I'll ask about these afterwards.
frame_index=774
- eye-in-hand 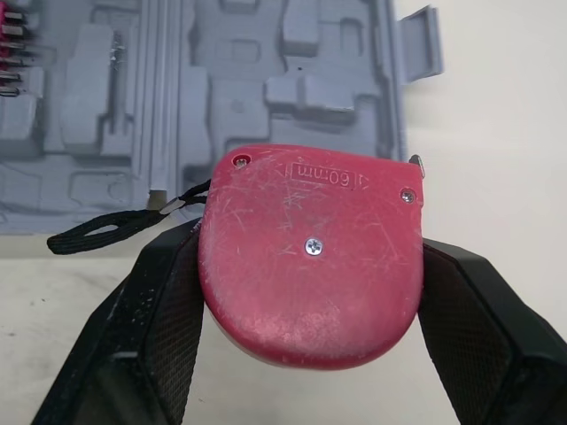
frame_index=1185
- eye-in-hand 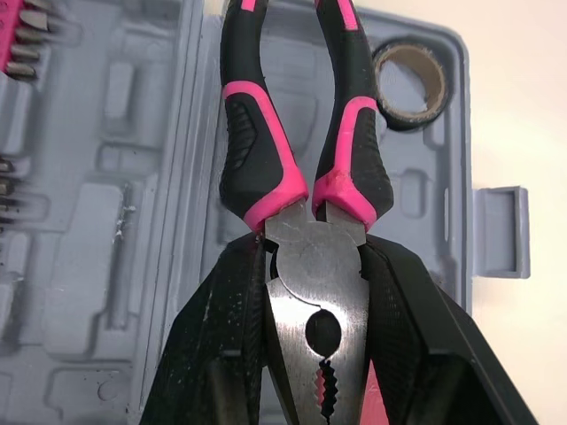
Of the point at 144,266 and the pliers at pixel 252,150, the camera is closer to the pliers at pixel 252,150.
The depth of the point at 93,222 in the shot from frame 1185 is 125 mm.
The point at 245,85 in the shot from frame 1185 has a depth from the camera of 96 mm.
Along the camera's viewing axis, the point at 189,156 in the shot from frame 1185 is 135 mm out.
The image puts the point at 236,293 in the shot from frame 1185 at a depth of 65 mm.
